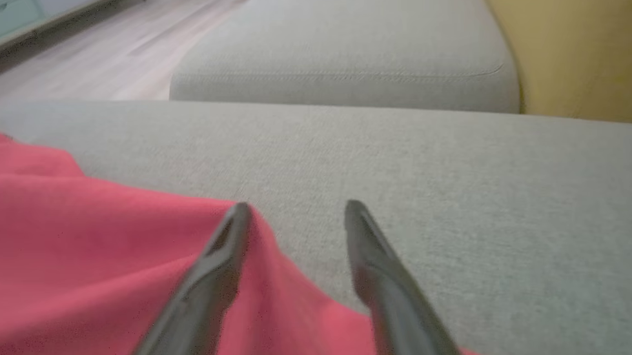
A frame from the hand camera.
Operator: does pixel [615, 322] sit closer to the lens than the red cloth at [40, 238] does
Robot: yes
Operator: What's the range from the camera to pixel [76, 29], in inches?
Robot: Estimated at 88.0 in.
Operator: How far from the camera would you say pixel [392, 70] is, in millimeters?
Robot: Roughly 449 mm.
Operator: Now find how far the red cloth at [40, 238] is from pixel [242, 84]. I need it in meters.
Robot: That's roughly 0.376 m.
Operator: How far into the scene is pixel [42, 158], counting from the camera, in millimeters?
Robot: It's roughly 231 mm from the lens.
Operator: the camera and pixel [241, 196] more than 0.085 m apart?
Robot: yes
